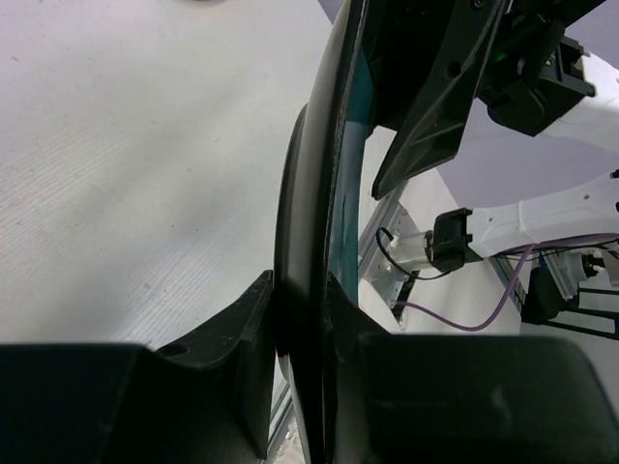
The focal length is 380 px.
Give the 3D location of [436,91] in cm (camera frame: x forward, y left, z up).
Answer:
(20.8, -6.9, 8.1)

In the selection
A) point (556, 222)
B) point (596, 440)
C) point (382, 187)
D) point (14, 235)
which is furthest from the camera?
point (556, 222)

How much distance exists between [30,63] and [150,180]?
146 mm

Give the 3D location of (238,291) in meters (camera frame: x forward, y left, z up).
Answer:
(0.460, 0.090, -0.066)

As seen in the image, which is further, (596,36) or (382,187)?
(596,36)

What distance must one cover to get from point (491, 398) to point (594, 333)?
2.14 meters

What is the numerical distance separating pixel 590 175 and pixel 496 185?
0.17 m

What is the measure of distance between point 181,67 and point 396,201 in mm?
447

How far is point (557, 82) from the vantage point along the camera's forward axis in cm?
29.2

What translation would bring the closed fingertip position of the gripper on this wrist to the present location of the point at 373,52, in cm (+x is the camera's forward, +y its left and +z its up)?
(7.5, -4.3, 12.7)

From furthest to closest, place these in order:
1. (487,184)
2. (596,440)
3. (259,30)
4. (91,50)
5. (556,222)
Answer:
(487,184) > (259,30) > (556,222) > (91,50) > (596,440)

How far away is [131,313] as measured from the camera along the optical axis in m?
0.37

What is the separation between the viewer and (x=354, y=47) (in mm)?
123

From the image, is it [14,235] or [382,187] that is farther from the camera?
[14,235]

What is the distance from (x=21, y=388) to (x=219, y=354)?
3.8 cm

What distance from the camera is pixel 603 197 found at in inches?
17.71

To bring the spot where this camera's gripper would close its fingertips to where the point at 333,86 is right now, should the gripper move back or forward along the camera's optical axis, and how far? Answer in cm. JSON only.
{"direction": "back", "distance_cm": 3.0}

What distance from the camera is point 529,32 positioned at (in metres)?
0.27

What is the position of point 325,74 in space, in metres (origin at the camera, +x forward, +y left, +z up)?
(0.123, -0.004, 0.053)

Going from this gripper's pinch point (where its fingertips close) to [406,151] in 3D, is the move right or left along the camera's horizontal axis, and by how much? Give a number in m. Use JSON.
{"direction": "right", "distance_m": 0.060}

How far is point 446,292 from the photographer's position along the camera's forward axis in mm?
814

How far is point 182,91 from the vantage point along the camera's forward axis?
0.46 meters

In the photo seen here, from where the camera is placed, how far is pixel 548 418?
0.098 feet

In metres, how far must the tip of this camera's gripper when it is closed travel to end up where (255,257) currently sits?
0.34

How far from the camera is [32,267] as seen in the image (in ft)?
1.05

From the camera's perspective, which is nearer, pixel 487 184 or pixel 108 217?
pixel 108 217

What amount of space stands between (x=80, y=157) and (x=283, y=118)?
29.4 cm
